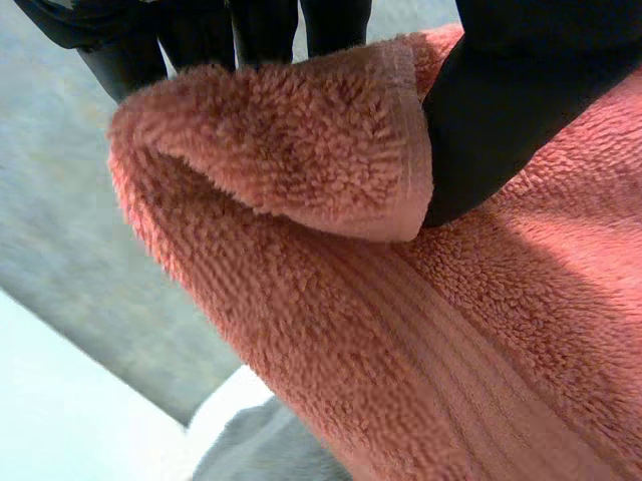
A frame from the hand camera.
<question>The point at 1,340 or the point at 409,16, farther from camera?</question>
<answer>The point at 409,16</answer>
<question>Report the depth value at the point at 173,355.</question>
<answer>65.5 centimeters</answer>
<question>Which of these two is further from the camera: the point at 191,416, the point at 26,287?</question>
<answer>The point at 191,416</answer>
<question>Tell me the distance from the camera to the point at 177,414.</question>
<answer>67.1 centimeters</answer>
